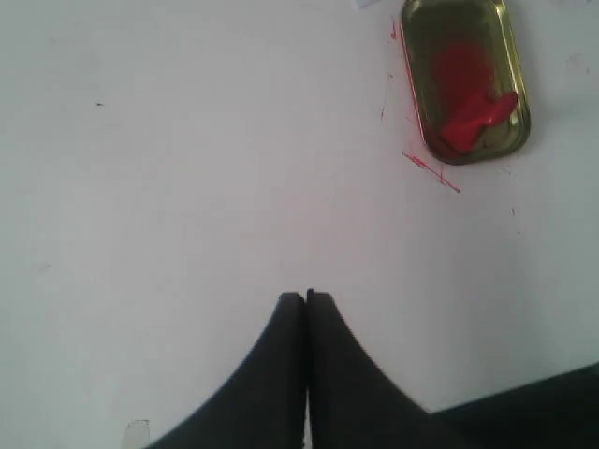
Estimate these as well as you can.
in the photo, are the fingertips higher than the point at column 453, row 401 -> Yes.
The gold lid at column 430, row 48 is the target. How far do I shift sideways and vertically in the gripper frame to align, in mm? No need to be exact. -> 95 millimetres right, 59 millimetres up.
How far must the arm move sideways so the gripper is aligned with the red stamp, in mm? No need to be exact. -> 118 millimetres right.
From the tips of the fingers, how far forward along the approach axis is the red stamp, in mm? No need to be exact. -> Around 209 millimetres.
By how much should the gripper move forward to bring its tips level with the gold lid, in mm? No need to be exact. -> Around 256 millimetres.
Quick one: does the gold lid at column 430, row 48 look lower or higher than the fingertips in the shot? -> Higher.
